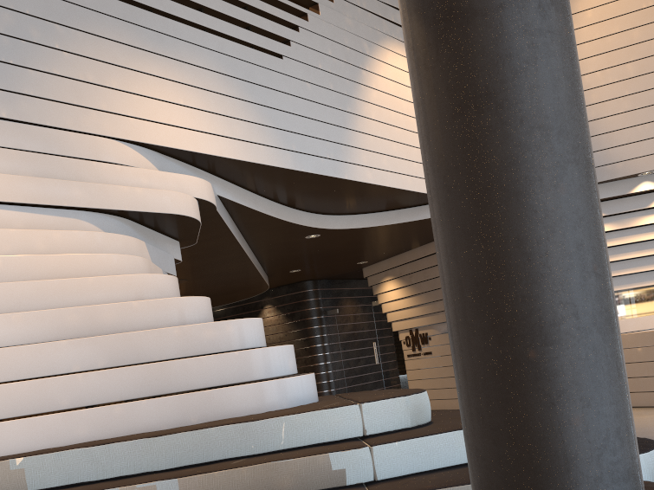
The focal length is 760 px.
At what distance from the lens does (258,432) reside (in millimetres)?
3509

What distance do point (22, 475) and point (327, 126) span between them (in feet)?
16.9

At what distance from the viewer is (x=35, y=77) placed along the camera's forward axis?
4969 millimetres

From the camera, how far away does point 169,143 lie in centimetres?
584

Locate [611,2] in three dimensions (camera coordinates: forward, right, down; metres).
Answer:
(9.40, 3.22, -2.72)

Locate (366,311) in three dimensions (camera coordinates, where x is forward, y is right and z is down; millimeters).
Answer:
(14404, 750, 1247)

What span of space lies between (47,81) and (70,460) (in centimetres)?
273

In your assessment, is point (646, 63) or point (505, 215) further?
point (646, 63)

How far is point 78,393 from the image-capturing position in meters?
3.71

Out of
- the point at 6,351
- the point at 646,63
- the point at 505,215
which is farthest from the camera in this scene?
the point at 646,63

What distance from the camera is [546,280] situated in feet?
5.35

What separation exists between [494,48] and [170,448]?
2.42 m

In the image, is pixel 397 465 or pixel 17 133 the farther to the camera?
pixel 17 133

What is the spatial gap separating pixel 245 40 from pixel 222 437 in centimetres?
434

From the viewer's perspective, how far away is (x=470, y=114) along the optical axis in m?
1.71

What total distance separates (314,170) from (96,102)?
2.52m

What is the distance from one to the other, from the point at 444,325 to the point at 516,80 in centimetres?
1111

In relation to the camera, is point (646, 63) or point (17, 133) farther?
point (646, 63)

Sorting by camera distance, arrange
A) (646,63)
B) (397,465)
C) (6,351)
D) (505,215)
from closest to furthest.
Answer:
(505,215), (397,465), (6,351), (646,63)

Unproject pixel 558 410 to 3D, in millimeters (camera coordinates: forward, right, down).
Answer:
(1594, 484, 346)

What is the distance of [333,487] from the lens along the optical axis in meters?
3.32

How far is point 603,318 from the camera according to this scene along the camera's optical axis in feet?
5.45

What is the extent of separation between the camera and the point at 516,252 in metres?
1.65
